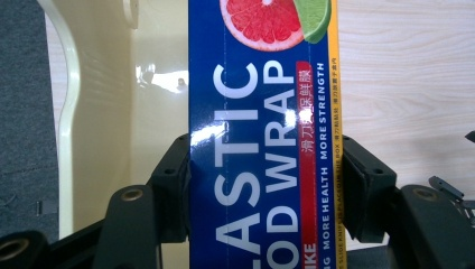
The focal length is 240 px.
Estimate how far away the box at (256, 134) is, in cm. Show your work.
True span ≈ 5.1 cm
Edge pixels: (189, 134), (342, 134)
Apparent span = 342 - 189 = 153 px
Distance from the camera = focal length * true span / apparent span = 240 * 5.1 / 153 = 8.0 cm
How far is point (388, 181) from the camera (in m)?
0.069
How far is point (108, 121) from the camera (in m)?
0.264
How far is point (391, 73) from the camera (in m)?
0.413
